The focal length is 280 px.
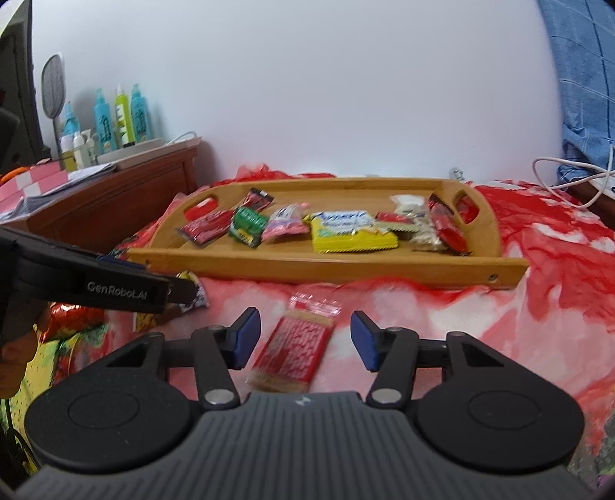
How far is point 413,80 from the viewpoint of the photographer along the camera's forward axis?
21.30 inches

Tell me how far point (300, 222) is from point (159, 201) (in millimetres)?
423

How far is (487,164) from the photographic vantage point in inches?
22.63

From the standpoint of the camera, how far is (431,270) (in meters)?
0.194

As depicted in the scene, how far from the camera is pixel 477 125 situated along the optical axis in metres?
0.542

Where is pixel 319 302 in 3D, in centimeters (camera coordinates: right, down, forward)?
(1.1, 4.2, 20.7)

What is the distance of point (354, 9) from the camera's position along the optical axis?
0.488 m

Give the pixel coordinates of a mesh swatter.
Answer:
[53, 87]

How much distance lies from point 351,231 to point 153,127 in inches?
31.18

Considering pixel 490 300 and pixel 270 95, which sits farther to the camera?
pixel 270 95

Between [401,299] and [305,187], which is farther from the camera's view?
[305,187]

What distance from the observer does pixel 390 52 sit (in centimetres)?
52.2

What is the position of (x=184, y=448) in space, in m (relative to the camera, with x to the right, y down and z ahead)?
(-0.022, 0.037, 0.039)

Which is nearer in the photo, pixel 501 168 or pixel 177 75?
pixel 501 168

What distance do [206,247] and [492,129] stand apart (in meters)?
0.663

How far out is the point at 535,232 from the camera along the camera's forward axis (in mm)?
256

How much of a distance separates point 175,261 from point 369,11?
25.81 inches

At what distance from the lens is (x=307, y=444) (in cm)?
4.3
